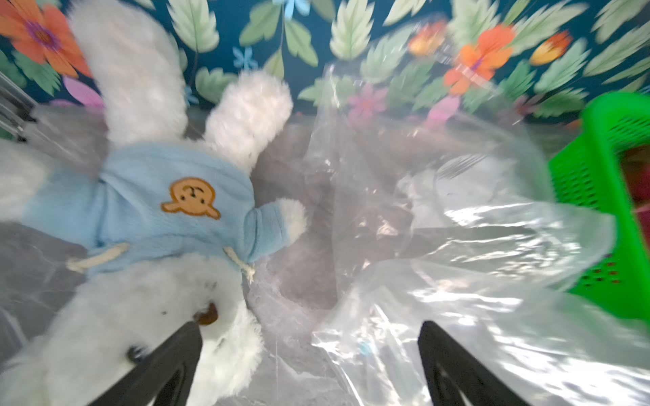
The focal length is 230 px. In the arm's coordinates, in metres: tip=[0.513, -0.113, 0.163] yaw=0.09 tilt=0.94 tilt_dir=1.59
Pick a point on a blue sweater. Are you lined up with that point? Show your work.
Blue sweater: at (157, 210)
Going straight down, the gripper lands at: (300, 328)
Gap right in the image ≈ -0.107 m
Gap up in the image ≈ 0.072 m
Image right, in the arm's axes = (cos(yaw), sin(yaw)) = (cos(0.09), sin(0.09)) = (0.996, 0.090)
Image up, in the arm's axes = (-sin(yaw), cos(yaw)) = (-0.090, 0.996)
Move = gap right · image right + gap up · image up = -0.107 · (0.996, 0.090) + 0.072 · (-0.090, 0.996) = (-0.113, 0.062) m
Target = tip + move = (0.513, -0.113) + (-0.113, 0.062) = (0.400, -0.051) m
Distance to move = √((-0.113)² + 0.062²) = 0.129 m
Lined up (within 0.02 m)? 0.129 ≥ 0.02, so no
